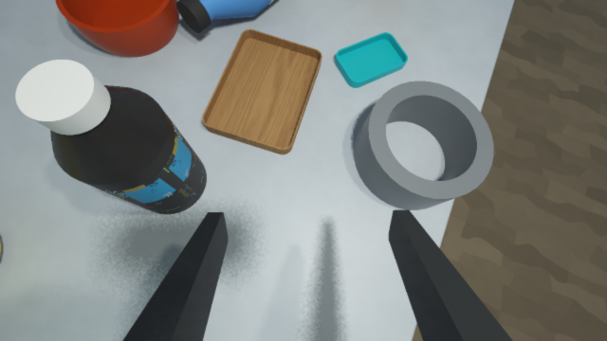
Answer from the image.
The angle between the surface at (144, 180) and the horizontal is 90 deg.
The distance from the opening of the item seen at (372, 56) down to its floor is 0.008 m.
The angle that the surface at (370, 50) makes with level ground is 0 deg.
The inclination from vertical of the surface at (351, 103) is 90 deg.
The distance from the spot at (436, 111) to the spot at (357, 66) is 0.095 m.
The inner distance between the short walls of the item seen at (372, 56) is 0.067 m.
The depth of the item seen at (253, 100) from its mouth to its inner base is 0.011 m.
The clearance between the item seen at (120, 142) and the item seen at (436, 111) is 0.136 m.
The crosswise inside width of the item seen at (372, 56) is 0.040 m.
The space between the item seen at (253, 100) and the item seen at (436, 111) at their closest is 0.055 m.
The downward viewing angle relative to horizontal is 72 deg.
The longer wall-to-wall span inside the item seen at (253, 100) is 0.113 m.
